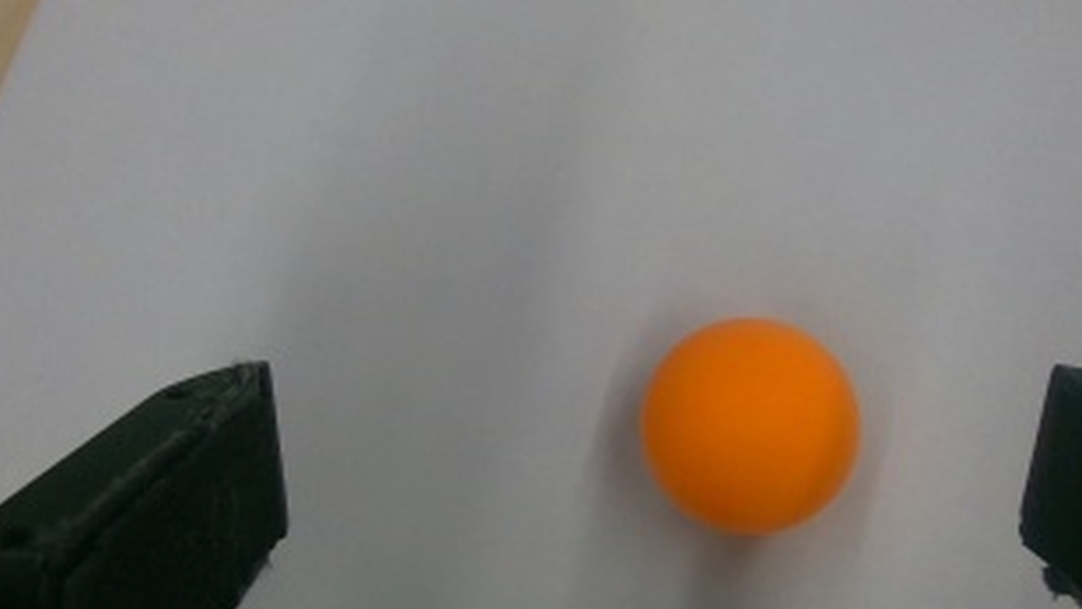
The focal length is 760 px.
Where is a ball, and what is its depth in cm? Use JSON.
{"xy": [751, 428], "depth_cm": 13.1}
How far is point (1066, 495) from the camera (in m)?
0.082
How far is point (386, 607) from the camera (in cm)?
17.6
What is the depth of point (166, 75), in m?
0.221
